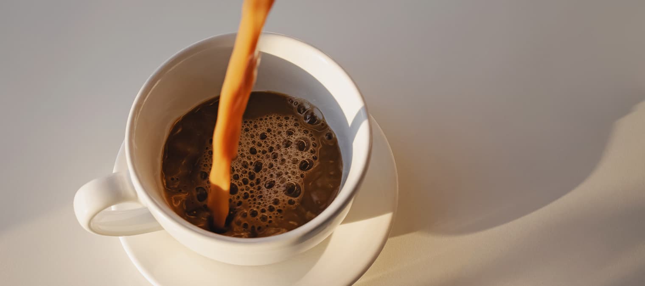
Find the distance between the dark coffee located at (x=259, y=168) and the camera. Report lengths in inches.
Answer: Approx. 12.1 in
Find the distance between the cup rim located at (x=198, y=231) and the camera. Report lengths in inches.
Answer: Approx. 9.6 in
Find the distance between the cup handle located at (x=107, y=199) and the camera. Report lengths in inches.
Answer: Approx. 9.9 in
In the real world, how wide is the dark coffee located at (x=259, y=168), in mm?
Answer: Approx. 77 mm
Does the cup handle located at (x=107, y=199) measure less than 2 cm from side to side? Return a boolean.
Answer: False
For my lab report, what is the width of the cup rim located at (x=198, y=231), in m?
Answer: Approx. 0.085 m
